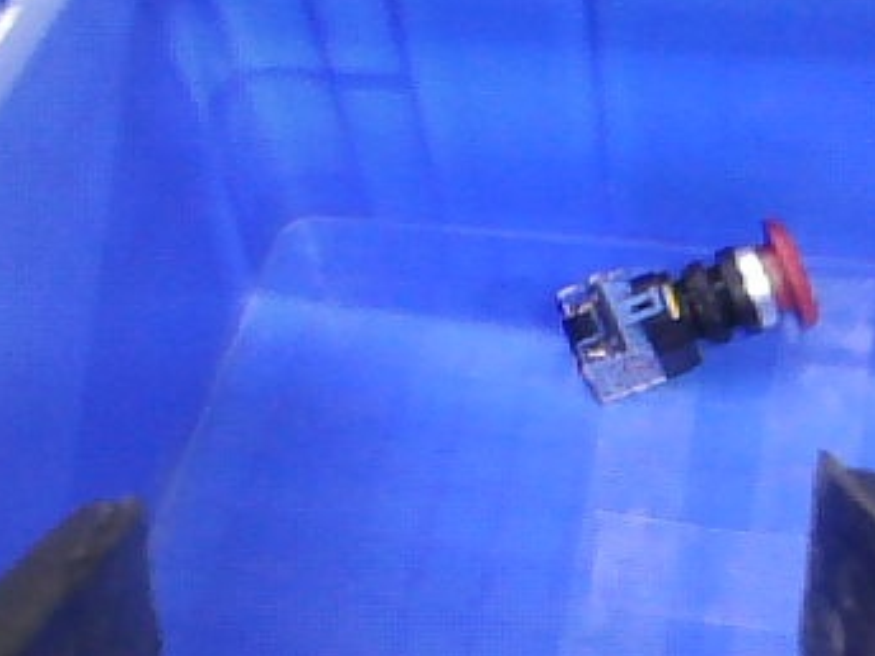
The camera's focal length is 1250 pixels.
how far do I still have to push forward to be even with the blue bin seen at x=232, y=237
33.0 centimeters.
Give me the side offset to the blue bin seen at x=232, y=237, measured from the fingertips.
8.6 centimeters left.
